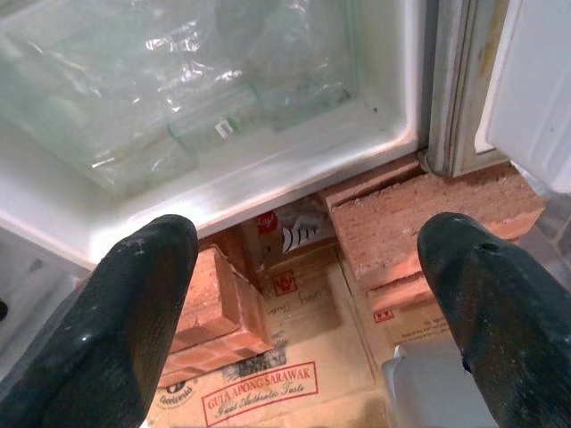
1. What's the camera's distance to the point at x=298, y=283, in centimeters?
The distance between the lens and the point at x=298, y=283 is 60.9cm.
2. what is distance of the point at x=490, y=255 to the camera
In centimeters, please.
The distance between the lens and the point at x=490, y=255 is 7.1cm.
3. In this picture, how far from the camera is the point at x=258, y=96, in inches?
The distance between the lens and the point at x=258, y=96 is 16.4in.
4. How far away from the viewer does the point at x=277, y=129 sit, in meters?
The point at x=277, y=129 is at a depth of 0.452m.
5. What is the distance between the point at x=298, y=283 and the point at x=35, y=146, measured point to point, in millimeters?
The segment joining the point at x=298, y=283 and the point at x=35, y=146 has a length of 408mm.
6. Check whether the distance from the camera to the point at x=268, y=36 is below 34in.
Yep.
